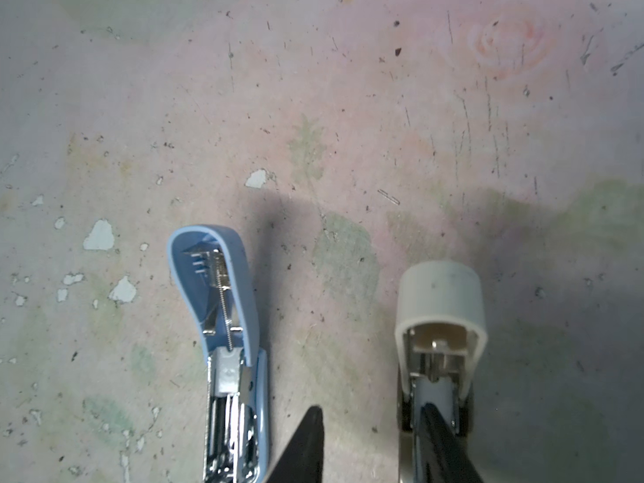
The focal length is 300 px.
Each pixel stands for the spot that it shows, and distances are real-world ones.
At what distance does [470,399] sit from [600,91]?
0.459ft

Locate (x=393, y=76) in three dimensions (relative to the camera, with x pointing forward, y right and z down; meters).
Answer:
(0.151, 0.038, -0.079)

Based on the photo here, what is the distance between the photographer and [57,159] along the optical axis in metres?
0.214

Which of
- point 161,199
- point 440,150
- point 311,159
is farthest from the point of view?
point 161,199

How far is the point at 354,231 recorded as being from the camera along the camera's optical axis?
0.477 ft

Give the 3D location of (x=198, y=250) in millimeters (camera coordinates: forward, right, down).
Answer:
(136, -51, 4)

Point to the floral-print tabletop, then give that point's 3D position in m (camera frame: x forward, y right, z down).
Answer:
(577,112), at (0.120, 0.116, -0.055)

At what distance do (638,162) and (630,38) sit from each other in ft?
0.183

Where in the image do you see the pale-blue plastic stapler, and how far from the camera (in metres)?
(232,341), 0.141 metres

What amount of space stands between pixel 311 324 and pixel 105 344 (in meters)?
0.119

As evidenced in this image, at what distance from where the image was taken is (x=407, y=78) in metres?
0.149

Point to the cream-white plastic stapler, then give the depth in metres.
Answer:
[441, 313], 0.061 metres

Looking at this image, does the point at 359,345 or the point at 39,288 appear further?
the point at 39,288

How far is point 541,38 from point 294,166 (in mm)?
134

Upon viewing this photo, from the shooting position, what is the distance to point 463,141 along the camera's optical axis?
0.442 feet

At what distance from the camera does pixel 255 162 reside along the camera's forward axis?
169 millimetres

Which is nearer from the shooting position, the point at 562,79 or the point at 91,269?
the point at 562,79

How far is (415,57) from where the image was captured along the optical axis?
0.490 feet

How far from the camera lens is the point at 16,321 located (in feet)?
0.667

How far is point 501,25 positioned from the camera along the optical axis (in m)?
0.138
